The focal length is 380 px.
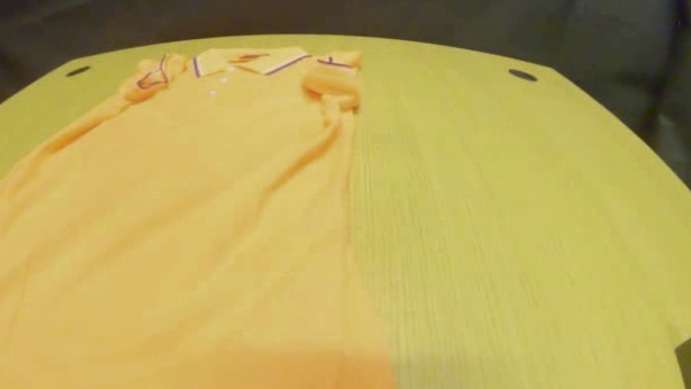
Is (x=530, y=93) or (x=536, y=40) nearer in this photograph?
(x=530, y=93)

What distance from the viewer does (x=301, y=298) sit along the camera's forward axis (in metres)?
0.18

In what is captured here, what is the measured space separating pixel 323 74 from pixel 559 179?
255 millimetres

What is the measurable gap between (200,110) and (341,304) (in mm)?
288

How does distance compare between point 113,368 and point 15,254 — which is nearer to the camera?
point 113,368

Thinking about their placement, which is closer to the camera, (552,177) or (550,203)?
(550,203)

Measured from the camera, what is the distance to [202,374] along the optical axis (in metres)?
0.14

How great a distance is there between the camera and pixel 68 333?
0.473 ft

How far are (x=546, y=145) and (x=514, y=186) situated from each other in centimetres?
12.1

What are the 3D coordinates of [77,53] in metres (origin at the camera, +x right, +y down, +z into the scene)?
(-0.661, -0.452, 0.690)

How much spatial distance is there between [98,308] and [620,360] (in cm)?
30.9

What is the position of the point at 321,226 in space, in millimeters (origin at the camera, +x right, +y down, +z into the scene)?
(-15, 23, 229)

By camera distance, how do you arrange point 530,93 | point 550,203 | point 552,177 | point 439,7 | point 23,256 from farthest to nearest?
point 439,7 → point 530,93 → point 552,177 → point 550,203 → point 23,256

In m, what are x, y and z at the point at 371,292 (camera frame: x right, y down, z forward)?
(0.014, 0.059, 0.190)

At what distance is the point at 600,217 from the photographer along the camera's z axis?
0.26m

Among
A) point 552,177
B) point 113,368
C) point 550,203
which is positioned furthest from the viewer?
point 552,177

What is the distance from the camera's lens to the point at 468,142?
339 mm

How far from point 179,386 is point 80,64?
2.731 ft

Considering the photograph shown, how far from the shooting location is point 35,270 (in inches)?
6.87

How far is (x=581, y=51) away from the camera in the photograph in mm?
634

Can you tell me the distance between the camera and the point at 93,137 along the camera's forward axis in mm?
315

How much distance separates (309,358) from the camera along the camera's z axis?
154mm

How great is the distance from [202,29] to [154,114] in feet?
1.56
